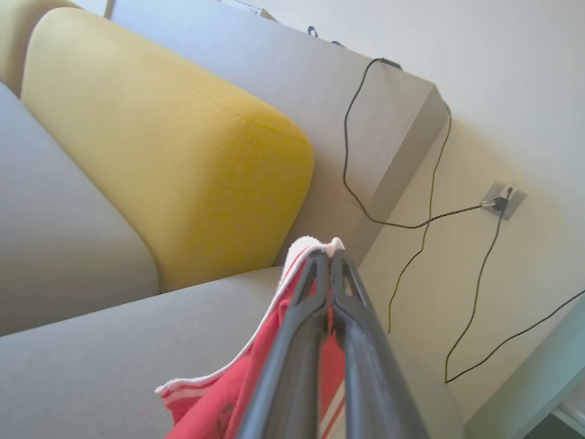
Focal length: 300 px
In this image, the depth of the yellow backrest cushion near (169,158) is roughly 66cm.
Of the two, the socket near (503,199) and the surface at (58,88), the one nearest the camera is the socket near (503,199).
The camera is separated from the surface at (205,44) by 107cm.
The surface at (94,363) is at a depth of 34cm.
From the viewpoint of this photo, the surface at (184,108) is 65cm away.
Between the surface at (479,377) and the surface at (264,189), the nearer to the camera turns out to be the surface at (264,189).
